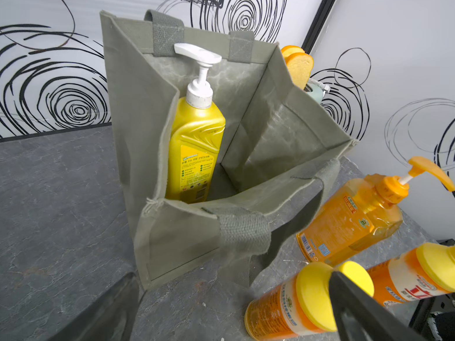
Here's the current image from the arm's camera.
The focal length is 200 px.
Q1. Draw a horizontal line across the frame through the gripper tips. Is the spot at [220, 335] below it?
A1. yes

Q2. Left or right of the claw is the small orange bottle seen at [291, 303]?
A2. right

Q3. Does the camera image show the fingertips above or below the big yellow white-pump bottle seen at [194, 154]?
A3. below

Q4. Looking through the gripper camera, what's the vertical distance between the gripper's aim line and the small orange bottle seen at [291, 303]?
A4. down: 117 mm

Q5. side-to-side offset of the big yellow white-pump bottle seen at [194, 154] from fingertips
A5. left: 61 mm

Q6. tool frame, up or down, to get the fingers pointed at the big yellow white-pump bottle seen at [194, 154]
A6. down

